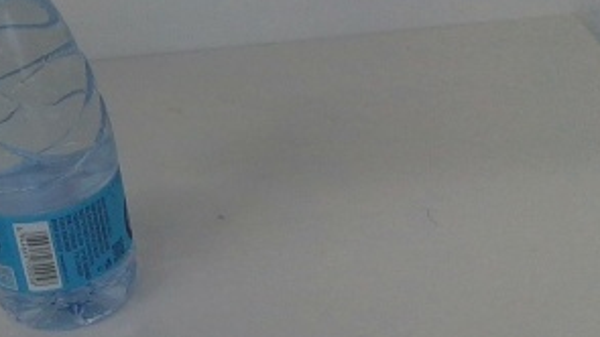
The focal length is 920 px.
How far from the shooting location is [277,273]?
413mm

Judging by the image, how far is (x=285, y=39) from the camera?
25.58 inches

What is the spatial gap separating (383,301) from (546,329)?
0.063 meters

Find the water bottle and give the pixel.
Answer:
(33, 143)

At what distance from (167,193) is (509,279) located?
0.175 metres

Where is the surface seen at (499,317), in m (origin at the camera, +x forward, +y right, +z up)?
(0.381, 0.078, -0.059)

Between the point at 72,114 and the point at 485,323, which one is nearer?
the point at 72,114

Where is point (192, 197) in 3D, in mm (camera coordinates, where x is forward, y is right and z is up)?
(472, -55, -15)

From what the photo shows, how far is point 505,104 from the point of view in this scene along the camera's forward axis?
1.791 ft

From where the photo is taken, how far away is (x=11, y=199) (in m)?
0.339

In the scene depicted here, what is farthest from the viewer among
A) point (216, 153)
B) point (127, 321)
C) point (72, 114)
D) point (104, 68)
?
point (104, 68)

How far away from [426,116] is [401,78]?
5.6 centimetres

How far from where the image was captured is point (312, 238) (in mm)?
435

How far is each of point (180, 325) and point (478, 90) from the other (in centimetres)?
26.2

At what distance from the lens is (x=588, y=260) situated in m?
0.413

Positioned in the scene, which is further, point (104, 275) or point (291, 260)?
point (291, 260)

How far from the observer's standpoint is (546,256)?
0.417 meters

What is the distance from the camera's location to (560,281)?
1.315 feet
